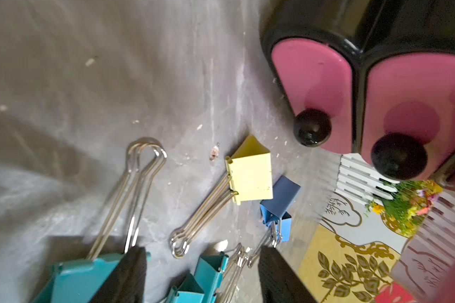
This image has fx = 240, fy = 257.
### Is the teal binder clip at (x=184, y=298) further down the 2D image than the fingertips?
yes

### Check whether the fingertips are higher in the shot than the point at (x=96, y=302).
yes

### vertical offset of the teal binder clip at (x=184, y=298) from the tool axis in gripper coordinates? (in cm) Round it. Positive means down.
10

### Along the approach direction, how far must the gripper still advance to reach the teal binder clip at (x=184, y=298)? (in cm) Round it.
4

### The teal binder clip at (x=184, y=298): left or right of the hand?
left

